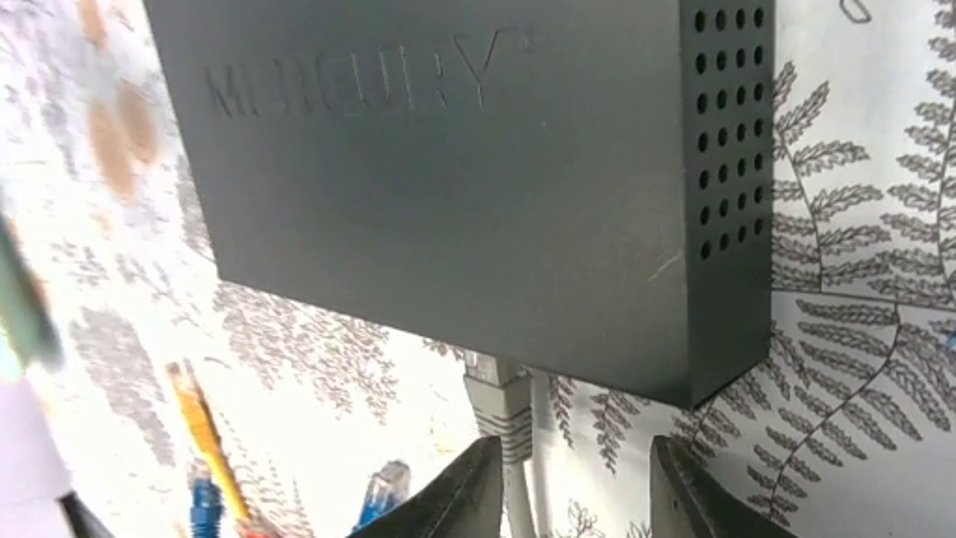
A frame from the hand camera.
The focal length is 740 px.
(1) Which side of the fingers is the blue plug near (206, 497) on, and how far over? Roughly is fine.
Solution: 175 mm to the left.
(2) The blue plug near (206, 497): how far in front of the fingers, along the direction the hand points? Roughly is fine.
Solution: 88 mm.
